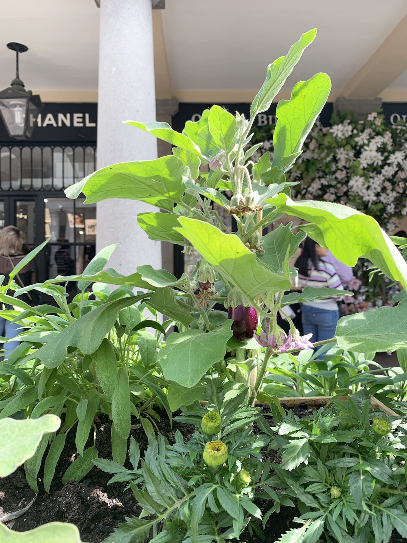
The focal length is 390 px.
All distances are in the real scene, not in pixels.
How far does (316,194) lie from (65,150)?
3.13 metres

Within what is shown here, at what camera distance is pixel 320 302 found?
2994 mm

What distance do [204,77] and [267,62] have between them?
0.75 metres

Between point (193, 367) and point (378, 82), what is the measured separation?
191 inches

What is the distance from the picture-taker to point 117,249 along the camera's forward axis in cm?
216

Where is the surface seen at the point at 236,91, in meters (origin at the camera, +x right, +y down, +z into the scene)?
(0.41, -2.22, 4.79)

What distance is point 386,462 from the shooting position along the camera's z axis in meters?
0.53

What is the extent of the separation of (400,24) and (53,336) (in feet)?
13.3

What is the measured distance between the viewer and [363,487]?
47 cm

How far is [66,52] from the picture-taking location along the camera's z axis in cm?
380

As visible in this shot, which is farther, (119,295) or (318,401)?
(318,401)

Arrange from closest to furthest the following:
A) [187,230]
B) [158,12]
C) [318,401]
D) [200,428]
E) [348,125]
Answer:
[187,230], [200,428], [318,401], [158,12], [348,125]

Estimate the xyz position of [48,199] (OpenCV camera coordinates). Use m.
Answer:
(-1.92, -0.88, 4.78)

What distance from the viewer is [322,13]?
3.28m

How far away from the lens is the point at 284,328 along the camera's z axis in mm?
3965

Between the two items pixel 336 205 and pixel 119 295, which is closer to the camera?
pixel 336 205

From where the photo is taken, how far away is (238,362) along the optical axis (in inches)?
26.0

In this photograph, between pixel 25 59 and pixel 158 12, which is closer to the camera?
pixel 158 12

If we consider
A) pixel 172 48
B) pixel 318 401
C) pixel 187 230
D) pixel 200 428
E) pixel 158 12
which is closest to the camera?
pixel 187 230

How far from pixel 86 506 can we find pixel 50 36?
4040 millimetres

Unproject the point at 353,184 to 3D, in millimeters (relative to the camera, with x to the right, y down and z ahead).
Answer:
(1750, -1009, 4504)

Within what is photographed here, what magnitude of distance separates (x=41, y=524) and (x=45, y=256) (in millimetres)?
4516

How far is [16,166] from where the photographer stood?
188 inches
